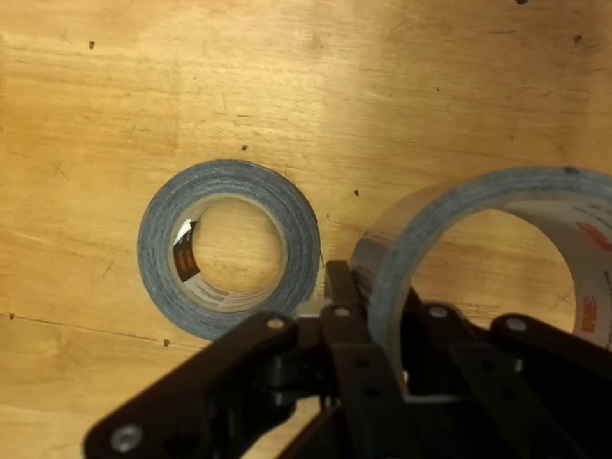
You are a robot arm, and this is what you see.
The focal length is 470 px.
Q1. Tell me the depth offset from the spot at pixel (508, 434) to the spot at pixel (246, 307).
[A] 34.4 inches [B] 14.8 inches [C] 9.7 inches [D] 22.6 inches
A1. [C]

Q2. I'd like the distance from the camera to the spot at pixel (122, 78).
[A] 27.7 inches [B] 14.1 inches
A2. [B]

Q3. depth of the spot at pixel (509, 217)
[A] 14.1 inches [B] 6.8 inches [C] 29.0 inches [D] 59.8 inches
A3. [A]

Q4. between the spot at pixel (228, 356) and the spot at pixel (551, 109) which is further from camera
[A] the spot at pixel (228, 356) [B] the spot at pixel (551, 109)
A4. [B]

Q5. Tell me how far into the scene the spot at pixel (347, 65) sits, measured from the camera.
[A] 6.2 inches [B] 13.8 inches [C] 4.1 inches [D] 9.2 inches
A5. [B]

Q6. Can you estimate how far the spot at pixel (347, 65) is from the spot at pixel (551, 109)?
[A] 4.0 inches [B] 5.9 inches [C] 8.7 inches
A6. [B]

